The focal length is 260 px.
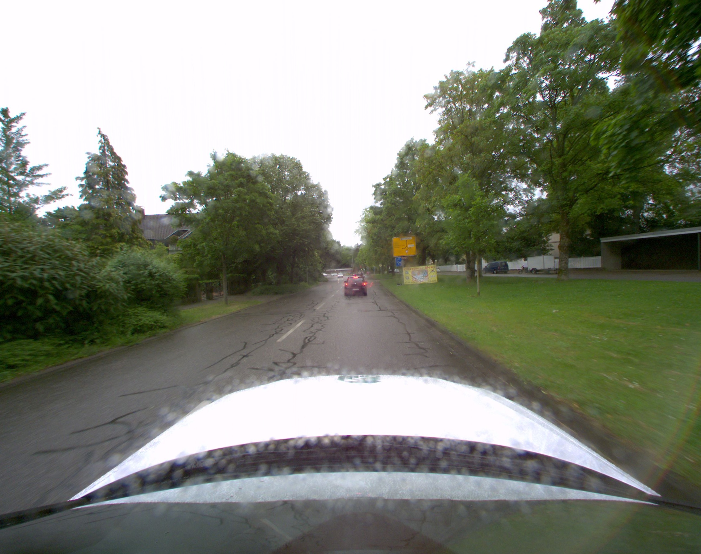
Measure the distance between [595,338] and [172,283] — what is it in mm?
11776

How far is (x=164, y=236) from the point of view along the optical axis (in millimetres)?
33859

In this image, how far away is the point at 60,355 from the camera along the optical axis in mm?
5734

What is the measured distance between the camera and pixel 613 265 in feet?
90.5

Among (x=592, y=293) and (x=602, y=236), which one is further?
(x=602, y=236)

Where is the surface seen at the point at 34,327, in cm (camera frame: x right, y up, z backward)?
(-668, -108, -545)

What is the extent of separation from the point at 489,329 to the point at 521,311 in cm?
293

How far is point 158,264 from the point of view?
8.89 metres

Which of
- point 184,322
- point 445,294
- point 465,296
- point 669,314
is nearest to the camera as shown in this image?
point 669,314

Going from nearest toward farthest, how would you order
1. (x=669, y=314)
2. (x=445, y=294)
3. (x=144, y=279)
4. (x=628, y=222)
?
(x=669, y=314)
(x=144, y=279)
(x=445, y=294)
(x=628, y=222)

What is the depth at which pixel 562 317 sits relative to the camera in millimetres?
7015

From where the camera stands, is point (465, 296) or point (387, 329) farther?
point (465, 296)

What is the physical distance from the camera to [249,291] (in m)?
27.9

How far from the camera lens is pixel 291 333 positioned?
7.02 m

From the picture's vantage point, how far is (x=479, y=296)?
12421 mm

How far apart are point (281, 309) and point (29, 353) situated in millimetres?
8481

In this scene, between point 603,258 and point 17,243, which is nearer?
point 17,243

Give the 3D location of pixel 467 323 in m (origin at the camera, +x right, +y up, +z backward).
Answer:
(3.00, -1.28, -7.03)

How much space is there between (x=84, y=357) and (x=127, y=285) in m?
2.86

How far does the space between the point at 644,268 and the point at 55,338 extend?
40371mm

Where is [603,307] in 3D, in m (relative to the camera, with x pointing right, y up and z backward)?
(7.09, -0.92, -7.50)

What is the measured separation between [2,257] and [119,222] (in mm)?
16310

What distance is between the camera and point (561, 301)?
9.15 meters
